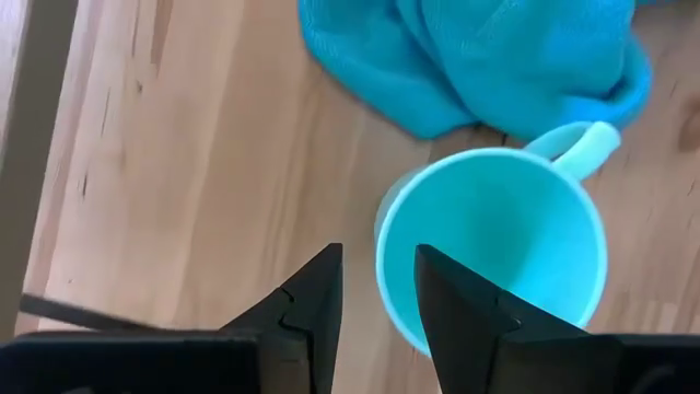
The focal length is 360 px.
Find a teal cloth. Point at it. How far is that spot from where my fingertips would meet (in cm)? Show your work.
Where the fingertips would meet: pixel (385, 261), depth ≈ 11.0 cm
Teal cloth: pixel (526, 66), depth ≈ 18.8 cm
Ahead = object depth − fingertip depth = 18.8 − 11.0 = 7.8 cm
Right of the fingertips ≈ 8.3 cm
Down from the fingertips ≈ -9.0 cm
Straight-line distance = √(ahead² + right² + down²) = √(7.8² + 8.3² + (-9.0)²) = 14.5 cm
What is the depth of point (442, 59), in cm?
19.6
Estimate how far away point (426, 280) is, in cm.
9.2
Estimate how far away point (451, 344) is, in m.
0.077
